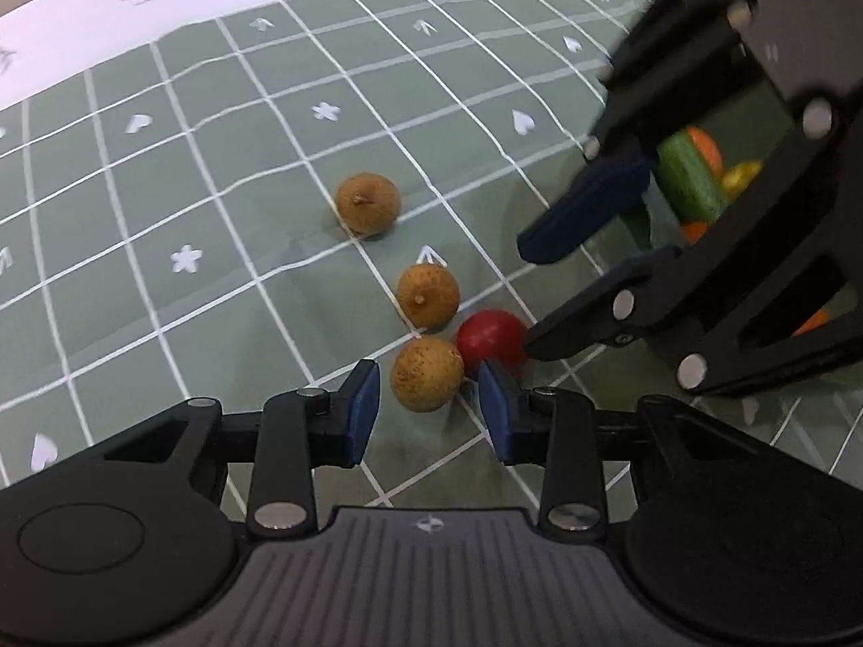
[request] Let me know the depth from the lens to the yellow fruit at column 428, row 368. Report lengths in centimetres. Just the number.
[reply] 17.5
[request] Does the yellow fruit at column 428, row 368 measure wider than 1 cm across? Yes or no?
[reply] Yes
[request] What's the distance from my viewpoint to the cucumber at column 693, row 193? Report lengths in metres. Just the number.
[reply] 0.201
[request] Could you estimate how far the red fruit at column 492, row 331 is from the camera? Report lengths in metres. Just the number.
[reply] 0.185
